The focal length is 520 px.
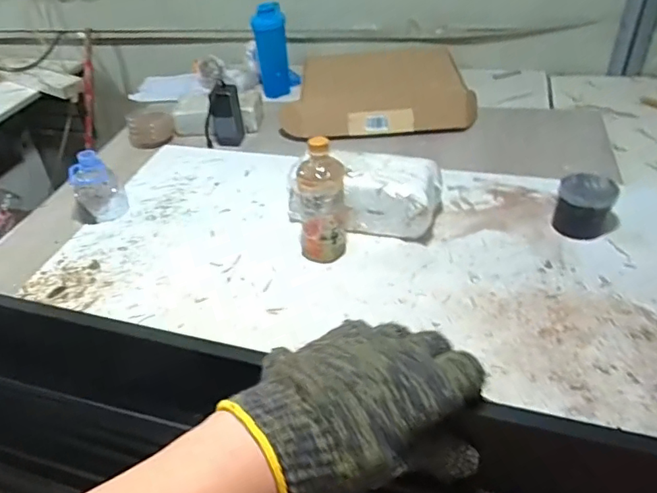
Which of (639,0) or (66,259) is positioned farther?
(639,0)

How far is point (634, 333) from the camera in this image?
721 mm

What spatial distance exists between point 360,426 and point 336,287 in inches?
22.18

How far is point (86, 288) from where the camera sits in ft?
2.779

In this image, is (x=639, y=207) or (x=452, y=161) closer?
(x=639, y=207)

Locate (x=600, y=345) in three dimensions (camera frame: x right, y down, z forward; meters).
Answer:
(0.351, 0.128, 0.709)

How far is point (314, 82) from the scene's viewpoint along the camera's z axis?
1.203 metres

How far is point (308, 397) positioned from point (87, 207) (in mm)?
863

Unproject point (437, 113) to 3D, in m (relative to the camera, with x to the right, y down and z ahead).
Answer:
(0.240, -0.293, 1.180)

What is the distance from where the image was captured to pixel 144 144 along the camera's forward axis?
4.066 ft

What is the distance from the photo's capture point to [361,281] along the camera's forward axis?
0.829 metres

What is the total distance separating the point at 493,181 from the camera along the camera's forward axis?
100.6 cm

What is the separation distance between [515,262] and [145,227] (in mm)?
658

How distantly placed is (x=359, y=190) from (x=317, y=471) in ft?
2.175

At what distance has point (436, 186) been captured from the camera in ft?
2.921

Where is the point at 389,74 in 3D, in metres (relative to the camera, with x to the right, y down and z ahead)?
(0.134, -0.383, 1.182)

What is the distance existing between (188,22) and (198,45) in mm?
95

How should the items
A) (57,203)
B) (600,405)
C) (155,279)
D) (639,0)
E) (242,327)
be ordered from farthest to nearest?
(639,0) > (57,203) > (155,279) > (242,327) > (600,405)

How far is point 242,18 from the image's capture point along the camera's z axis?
1.575 metres

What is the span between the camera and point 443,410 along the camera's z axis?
11.07 inches

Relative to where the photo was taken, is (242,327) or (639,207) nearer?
(242,327)

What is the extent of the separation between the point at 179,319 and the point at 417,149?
2.400 ft

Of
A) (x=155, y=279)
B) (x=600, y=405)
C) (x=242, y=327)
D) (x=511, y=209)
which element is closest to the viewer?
(x=600, y=405)
